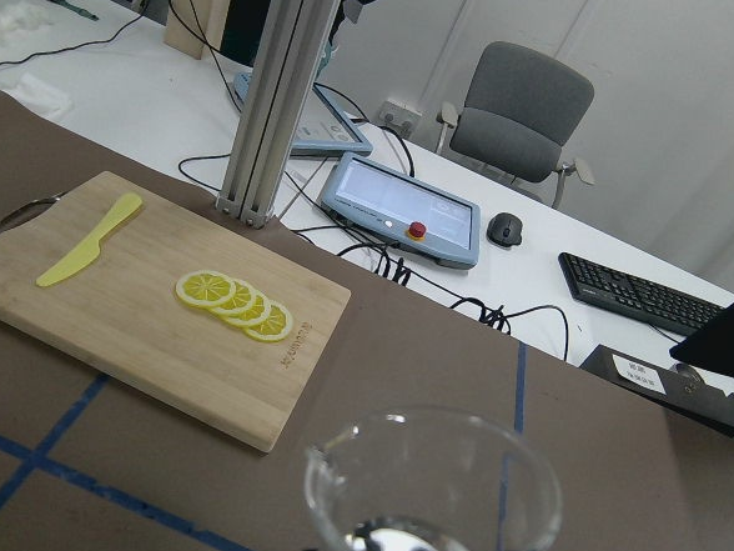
Depth-wise, of point (x=296, y=270) and point (x=142, y=452), the nearer is point (x=142, y=452).
Relative to the camera, point (x=242, y=534) sits at a depth of 17.7 in.
Point (x=0, y=536) is at a depth of 15.3 in.
Point (x=684, y=527) has a depth from the camera of 24.5 in.
Between point (x=221, y=419) and point (x=0, y=536), the distance is 6.8 in.
